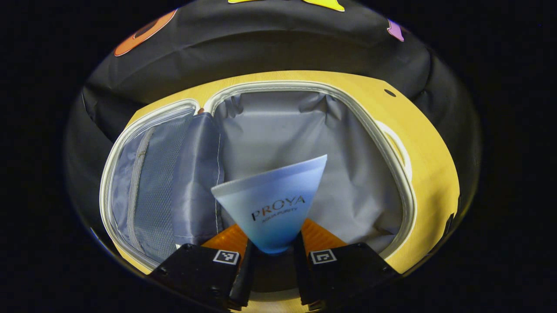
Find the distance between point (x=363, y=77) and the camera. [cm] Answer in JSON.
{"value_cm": 36.7}
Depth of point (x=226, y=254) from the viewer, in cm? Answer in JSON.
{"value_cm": 6.0}
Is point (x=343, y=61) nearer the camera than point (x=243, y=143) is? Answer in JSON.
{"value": false}
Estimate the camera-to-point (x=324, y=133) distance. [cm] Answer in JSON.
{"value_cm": 20.6}
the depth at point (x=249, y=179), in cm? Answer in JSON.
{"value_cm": 6.1}
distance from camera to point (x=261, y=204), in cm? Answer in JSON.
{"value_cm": 6.7}
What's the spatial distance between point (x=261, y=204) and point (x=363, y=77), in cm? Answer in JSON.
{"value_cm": 59.4}
